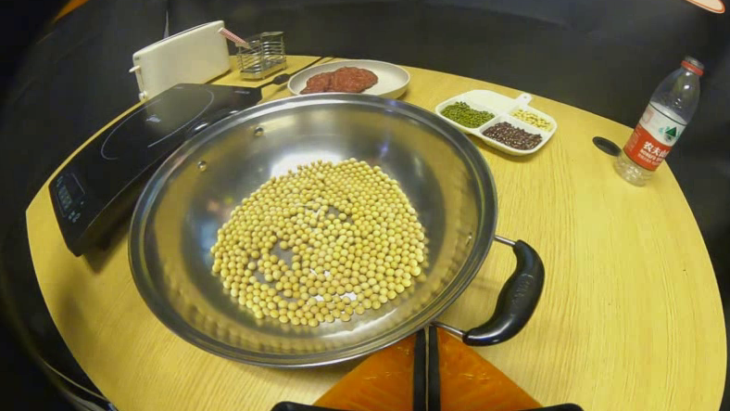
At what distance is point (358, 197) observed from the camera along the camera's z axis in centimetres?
26.4

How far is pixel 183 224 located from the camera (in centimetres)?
22.5

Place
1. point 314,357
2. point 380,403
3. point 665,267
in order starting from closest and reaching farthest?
1. point 380,403
2. point 314,357
3. point 665,267

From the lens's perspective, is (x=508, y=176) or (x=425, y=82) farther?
(x=425, y=82)

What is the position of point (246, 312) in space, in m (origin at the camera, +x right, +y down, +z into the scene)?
(-0.088, 0.083, 0.189)

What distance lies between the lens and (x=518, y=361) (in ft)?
0.542

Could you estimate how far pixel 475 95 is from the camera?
0.442 meters

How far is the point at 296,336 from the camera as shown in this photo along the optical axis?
0.174 meters

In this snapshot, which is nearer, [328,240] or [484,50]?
[328,240]

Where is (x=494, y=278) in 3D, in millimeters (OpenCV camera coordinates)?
(104, 69, 220)

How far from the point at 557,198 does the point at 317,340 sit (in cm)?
29.2

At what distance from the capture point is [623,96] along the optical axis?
0.395 m

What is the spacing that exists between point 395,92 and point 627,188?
1.244ft

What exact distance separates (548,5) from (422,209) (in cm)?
53.4

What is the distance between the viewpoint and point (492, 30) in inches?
18.01

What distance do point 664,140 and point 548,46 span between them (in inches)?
12.92

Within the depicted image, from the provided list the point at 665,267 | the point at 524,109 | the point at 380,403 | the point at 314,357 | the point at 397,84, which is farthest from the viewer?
the point at 397,84

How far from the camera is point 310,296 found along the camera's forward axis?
0.202m

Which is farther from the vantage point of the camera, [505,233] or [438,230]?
[505,233]

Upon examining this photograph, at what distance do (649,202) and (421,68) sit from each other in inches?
21.43

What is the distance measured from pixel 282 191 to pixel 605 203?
0.363m

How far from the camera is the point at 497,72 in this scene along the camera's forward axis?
1.691 ft

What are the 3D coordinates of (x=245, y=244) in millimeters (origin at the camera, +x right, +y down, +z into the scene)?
(-100, 35, 231)
